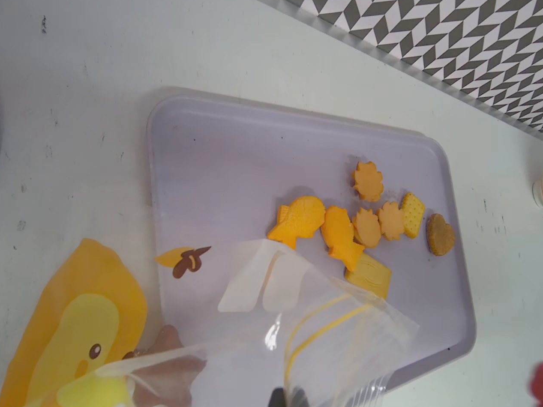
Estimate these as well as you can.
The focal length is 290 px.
Input: Would you say the surface at (447, 222) is behind the surface at (337, 138), depth-wise, from the camera's view?
Output: yes
Input: For this image, determine the depth of the surface at (454, 45). Measure in millimeters.
Output: 419 mm
Input: What is the depth value of the surface at (474, 203)? Measure in millimeters.
Output: 458 mm
